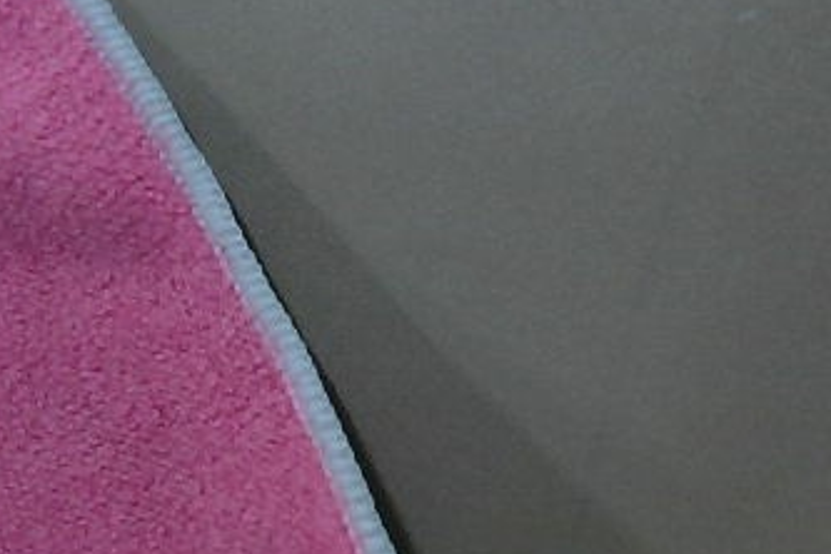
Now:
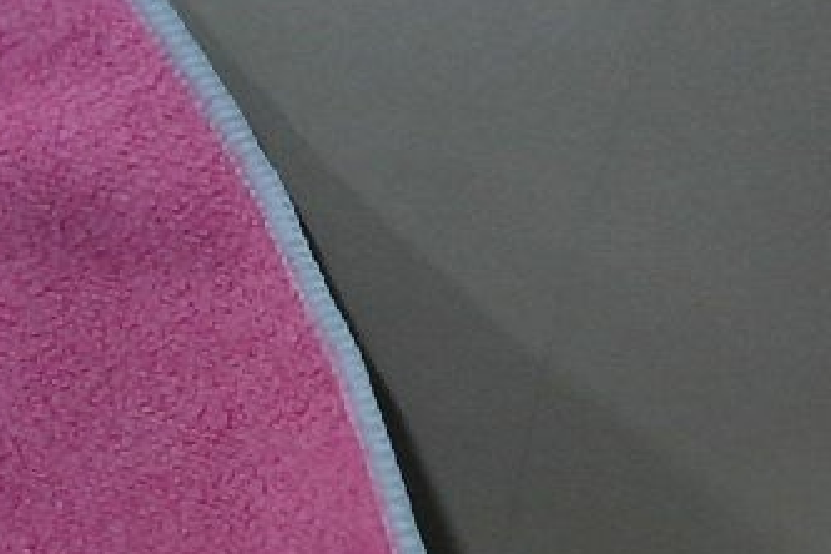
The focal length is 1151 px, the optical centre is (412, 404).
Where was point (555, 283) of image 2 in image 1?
[605, 372]
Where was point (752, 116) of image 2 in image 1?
[818, 194]
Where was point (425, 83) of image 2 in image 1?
[464, 160]
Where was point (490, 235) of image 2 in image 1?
[535, 321]
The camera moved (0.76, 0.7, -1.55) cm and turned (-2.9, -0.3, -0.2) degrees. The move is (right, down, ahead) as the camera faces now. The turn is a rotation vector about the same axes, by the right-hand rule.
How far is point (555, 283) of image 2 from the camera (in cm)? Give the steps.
In image 1: (605, 372)
Lens distortion: small
With the camera's turn undone = (605, 372) rotated by (2.9, 0.3, 0.2) degrees = (612, 314)
Disparity in x = 612 − 555 = 57 px
Pixels from centre = 612 − 412 = 200 px
Depth = (focal length × move right − pixels from centre × move ahead) / disparity = (1151 × 0.76 − 200 × (-1.55)) / 57 = (874.76 − (-310)) / 57 = 1184.76 / 57 = 20.8 cm
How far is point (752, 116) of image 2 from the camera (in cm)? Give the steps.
In image 1: (818, 194)
Lens distortion: small
With the camera's turn undone = (818, 194) rotated by (2.9, 0.3, 0.2) degrees = (830, 134)
Disparity in x = 830 − 752 = 78 px
Pixels from centre = 830 − 412 = 418 px
Depth = (focal length × move right − pixels from centre × move ahead) / disparity = (1151 × 0.76 − 418 × (-1.55)) / 78 = (874.76 − (-647.9)) / 78 = 1522.66 / 78 = 19.5 cm
